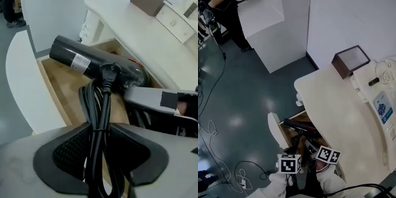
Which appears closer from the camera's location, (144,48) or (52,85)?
(144,48)

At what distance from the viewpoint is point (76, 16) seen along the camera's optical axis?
2.293 feet

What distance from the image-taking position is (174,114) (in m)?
0.095

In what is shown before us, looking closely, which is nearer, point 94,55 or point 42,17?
point 94,55

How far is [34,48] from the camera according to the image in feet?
2.710

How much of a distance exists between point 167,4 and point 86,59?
42.4 centimetres

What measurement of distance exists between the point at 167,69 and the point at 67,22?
3.248 feet

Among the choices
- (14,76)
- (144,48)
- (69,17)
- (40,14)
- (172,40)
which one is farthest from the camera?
(69,17)

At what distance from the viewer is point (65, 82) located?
0.230 metres

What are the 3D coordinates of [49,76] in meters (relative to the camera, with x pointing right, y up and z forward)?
(-0.120, 0.050, 0.210)

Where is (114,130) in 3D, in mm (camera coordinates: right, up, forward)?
(17, -36, 107)

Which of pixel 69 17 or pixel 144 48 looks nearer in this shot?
pixel 144 48

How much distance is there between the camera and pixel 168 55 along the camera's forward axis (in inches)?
7.68

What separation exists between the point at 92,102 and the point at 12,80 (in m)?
0.121

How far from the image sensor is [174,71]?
0.179 meters

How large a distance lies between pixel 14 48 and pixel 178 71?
1.156 ft

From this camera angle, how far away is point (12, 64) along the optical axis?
112mm

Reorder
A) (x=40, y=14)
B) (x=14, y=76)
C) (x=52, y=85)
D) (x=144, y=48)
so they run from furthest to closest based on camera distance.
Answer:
1. (x=40, y=14)
2. (x=52, y=85)
3. (x=144, y=48)
4. (x=14, y=76)

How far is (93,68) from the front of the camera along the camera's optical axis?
0.142m

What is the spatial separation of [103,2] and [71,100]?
0.320m

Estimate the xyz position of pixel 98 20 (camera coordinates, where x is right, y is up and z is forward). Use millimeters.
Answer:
(-1, 231, 223)

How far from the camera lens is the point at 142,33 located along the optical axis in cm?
19.2

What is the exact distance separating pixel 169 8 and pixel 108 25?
1.042 ft
